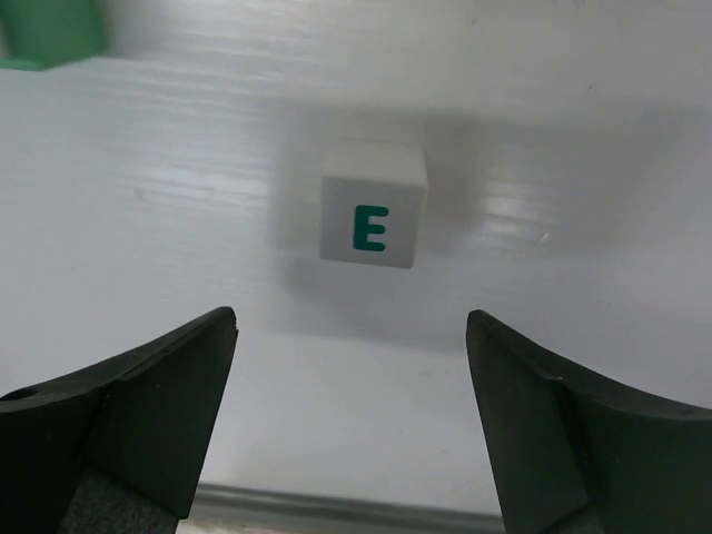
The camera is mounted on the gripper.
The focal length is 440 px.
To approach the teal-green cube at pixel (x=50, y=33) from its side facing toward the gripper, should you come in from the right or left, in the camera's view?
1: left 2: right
2
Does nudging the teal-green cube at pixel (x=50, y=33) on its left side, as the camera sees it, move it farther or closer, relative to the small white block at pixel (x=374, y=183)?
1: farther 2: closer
2
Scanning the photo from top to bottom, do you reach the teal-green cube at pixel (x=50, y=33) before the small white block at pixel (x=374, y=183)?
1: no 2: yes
2
